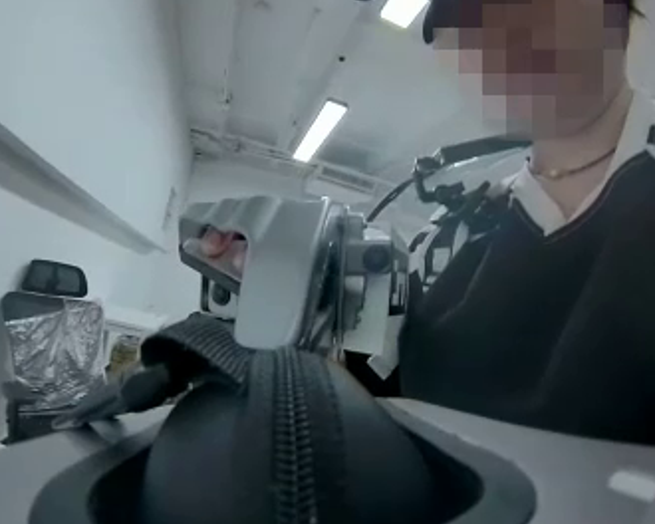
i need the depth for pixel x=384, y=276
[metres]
I'd estimate 0.20m.
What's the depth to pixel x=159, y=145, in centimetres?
Approximately 211cm.
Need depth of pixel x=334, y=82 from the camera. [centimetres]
Depth: 227cm.
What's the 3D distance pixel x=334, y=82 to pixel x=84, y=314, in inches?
I'd say 95in.
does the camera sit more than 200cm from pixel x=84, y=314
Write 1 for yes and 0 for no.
0
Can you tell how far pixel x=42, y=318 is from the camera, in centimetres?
It's 93cm away.
